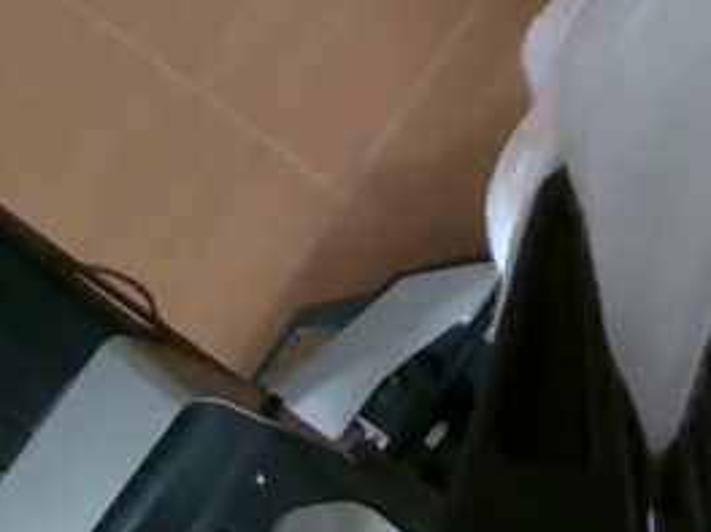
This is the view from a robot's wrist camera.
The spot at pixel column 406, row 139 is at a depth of 1.36 m.
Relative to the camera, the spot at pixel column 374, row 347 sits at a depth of 1.10 m.
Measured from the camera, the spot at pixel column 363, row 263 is 1.38 m away.
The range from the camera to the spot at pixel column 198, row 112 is 1.47 m.
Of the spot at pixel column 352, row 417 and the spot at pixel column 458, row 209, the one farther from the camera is the spot at pixel column 458, row 209.
